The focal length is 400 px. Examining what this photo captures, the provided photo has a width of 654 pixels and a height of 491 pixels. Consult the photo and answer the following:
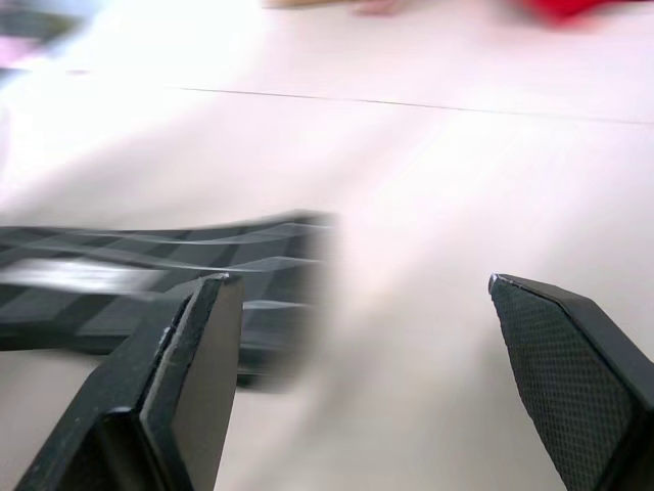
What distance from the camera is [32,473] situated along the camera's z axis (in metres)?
0.052

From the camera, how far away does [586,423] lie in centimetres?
6.5

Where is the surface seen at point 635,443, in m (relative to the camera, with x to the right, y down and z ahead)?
(0.045, 0.029, 0.058)

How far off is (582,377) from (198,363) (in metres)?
0.063

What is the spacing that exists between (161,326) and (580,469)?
73 mm

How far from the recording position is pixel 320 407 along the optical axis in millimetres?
142

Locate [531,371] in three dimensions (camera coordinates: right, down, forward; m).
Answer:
(0.043, 0.026, 0.083)

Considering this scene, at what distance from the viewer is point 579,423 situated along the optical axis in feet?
0.217

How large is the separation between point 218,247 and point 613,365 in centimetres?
18.2

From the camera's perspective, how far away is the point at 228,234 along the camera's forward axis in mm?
222

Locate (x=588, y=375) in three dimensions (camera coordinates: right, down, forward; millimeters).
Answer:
(43, 21, 65)

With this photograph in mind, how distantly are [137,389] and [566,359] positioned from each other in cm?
7.0

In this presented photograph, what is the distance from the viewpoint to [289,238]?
21.2 centimetres

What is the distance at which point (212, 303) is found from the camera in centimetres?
7.4

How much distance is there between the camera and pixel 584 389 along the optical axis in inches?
2.58

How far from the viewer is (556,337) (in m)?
0.073

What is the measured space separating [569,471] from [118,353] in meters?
0.078
